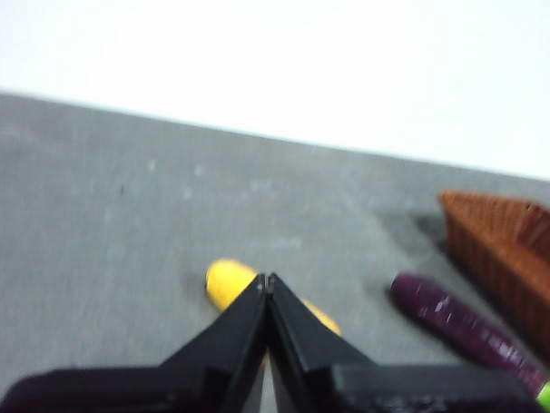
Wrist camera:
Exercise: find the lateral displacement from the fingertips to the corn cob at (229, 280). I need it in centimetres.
3.1 cm to the left.
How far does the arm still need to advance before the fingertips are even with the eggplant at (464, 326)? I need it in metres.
0.190 m.
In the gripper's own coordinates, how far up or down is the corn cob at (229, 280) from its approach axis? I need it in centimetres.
11.0 cm down.
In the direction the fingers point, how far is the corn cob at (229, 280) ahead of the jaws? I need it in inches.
7.3 in.
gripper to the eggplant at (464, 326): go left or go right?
Right.
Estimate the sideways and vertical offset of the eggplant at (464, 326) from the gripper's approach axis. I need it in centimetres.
17.5 cm to the right, then 15.8 cm down.
